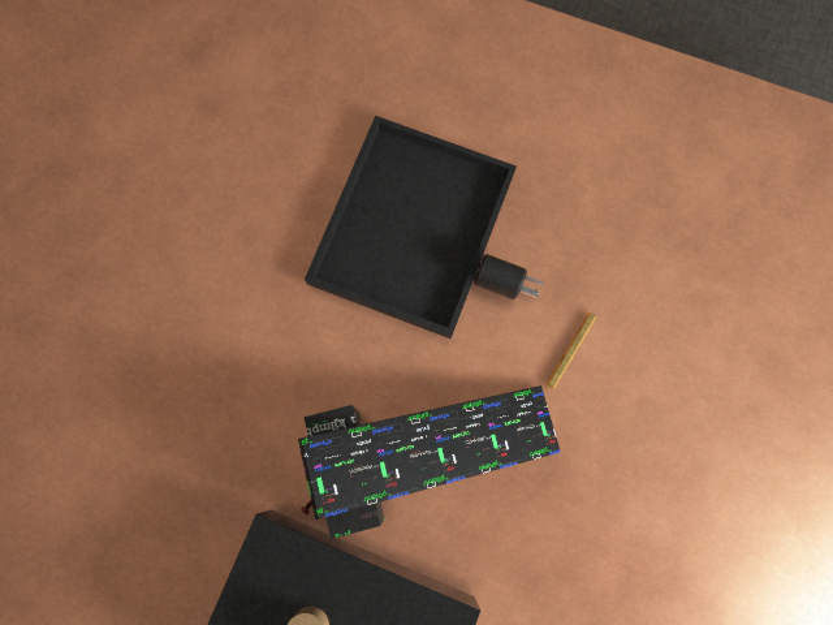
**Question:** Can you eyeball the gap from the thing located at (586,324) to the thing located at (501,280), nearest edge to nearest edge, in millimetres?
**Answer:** About 47 mm

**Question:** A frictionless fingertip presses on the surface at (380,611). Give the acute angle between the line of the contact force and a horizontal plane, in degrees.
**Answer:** About 90°

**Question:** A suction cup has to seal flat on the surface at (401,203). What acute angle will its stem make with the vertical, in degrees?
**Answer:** About 0°

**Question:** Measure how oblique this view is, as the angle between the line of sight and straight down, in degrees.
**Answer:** About 12°

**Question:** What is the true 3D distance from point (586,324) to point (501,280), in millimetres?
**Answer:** About 88 mm

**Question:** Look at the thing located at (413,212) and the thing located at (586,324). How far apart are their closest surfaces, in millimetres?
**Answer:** About 91 mm

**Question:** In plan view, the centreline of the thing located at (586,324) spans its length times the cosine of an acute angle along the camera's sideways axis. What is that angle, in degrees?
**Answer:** About 58°

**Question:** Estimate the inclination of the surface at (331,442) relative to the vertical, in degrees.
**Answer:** About 65°

